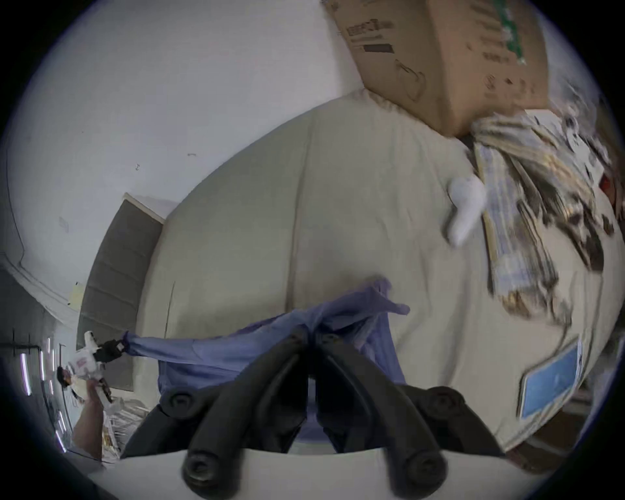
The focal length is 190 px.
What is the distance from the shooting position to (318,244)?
1.072 feet

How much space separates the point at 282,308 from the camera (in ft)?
0.987

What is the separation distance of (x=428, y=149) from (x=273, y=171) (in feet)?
1.407

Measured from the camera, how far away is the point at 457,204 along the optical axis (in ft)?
0.754

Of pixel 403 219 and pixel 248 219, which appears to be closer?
pixel 403 219

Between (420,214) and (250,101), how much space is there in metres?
0.852

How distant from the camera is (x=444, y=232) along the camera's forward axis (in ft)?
0.764

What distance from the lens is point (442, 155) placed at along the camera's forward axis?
0.288 meters

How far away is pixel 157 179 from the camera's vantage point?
0.820 metres

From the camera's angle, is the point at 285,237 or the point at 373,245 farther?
the point at 285,237

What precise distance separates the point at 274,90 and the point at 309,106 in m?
0.181

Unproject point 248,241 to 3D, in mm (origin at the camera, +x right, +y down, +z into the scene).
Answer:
(-151, -20, 421)

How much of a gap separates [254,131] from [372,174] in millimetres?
728

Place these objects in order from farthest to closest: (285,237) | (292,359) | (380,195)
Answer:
(285,237), (380,195), (292,359)

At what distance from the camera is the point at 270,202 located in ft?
1.483

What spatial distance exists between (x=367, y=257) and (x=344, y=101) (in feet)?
2.347

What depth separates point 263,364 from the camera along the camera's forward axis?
0.064 metres

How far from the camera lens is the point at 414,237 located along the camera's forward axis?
0.830 feet

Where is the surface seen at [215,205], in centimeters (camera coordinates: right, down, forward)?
(-36.5, -16.7, 62.3)

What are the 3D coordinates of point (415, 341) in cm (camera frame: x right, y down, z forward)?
(13.1, 11.6, 19.2)

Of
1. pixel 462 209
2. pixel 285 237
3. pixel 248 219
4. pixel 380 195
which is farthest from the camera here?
pixel 248 219

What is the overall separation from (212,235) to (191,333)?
29.8 cm

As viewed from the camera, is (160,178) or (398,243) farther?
(160,178)
